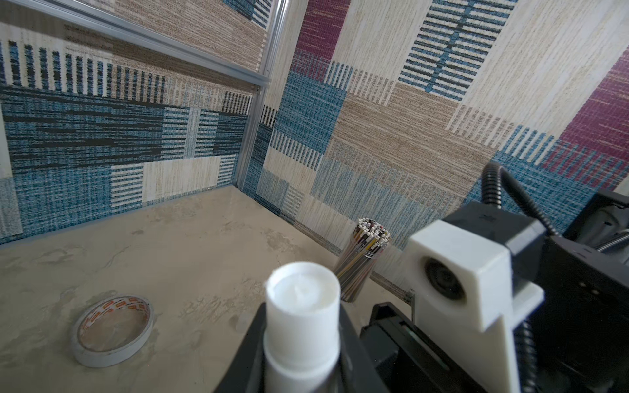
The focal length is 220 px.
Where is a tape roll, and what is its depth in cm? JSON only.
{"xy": [90, 358], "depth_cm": 28.5}
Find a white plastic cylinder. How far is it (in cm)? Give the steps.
Position in the image: (302, 341)
Endpoints: (266, 316), (338, 317)
Apparent span = sqrt((338 - 266)^2 + (317 - 316)^2) = 72 px
Actual span: about 2.1 cm
Depth = focal length * actual span / apparent span = 220 * 2.1 / 72 = 6.4 cm
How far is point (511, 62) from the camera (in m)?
0.480
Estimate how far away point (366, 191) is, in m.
0.684
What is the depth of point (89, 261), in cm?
40.9
